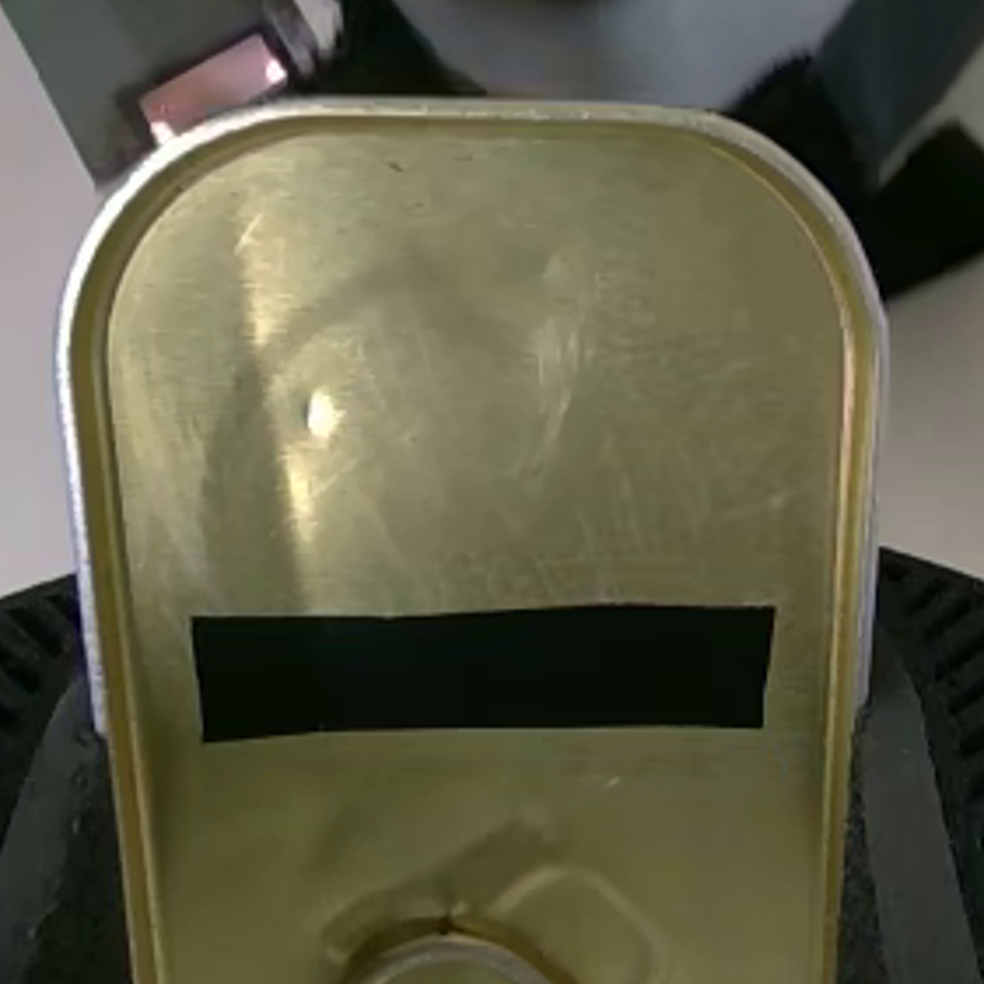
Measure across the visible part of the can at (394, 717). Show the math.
Actual span ≈ 5.2 cm
Edges: (103, 717), (852, 717)
Apparent span = 852 − 103 = 749 px
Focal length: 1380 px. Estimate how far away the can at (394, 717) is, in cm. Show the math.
Distance = focal length × actual span / apparent span = 1380 × 5.2 / 749 = 9.6 cm
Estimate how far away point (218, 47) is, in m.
0.300
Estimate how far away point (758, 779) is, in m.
0.098
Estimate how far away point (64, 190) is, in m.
0.303
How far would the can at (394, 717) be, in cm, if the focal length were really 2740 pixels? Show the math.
Distance = focal length × actual span / apparent span = 2740 × 5.2 / 749 = 19.0 cm
